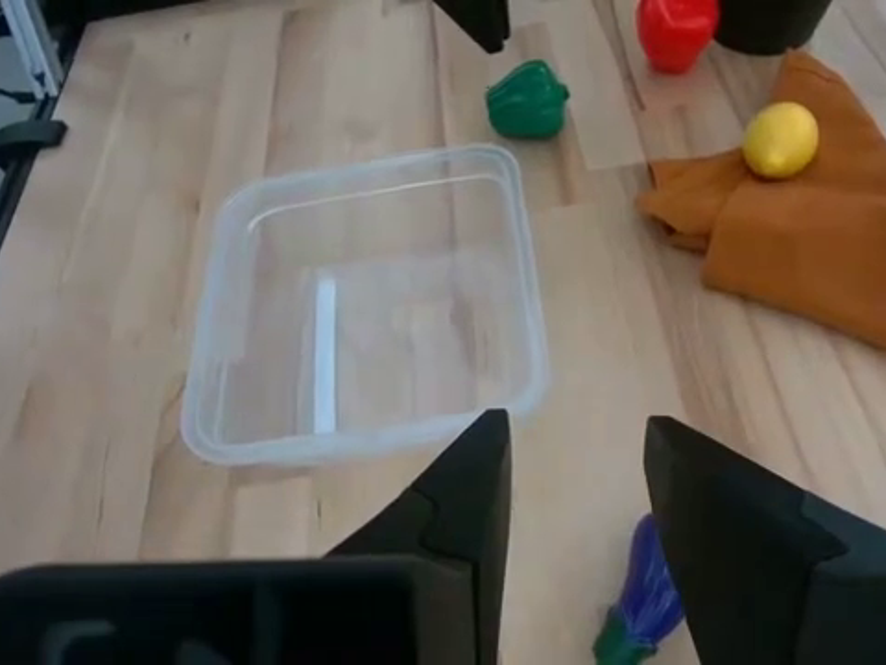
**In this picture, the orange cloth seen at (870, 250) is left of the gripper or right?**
right

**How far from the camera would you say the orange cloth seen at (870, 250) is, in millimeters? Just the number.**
313

